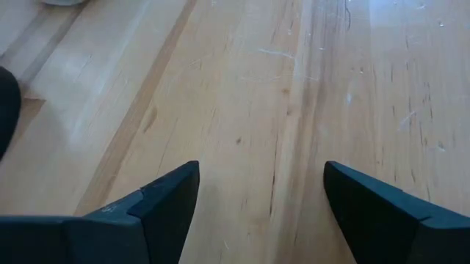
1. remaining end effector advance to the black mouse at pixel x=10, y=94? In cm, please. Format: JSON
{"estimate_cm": 7.2}
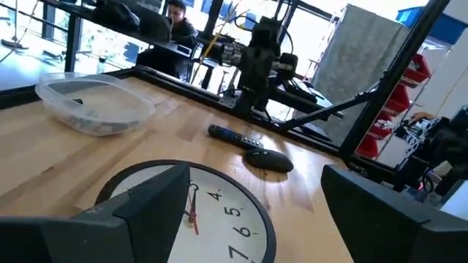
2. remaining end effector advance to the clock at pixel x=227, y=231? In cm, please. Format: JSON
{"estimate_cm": 13.2}
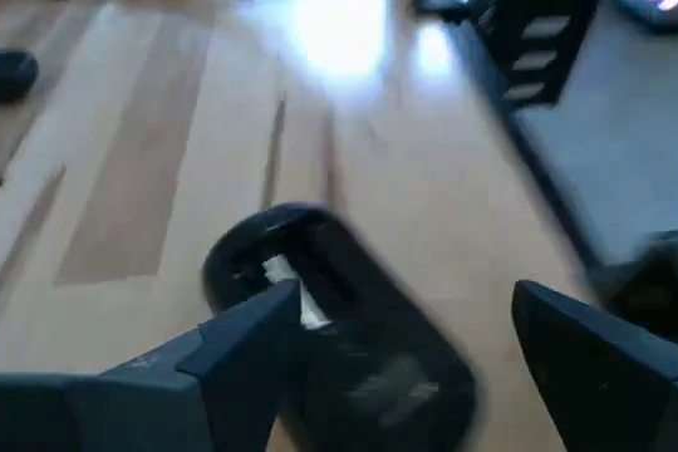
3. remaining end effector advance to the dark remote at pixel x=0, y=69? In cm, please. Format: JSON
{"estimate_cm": 18.8}
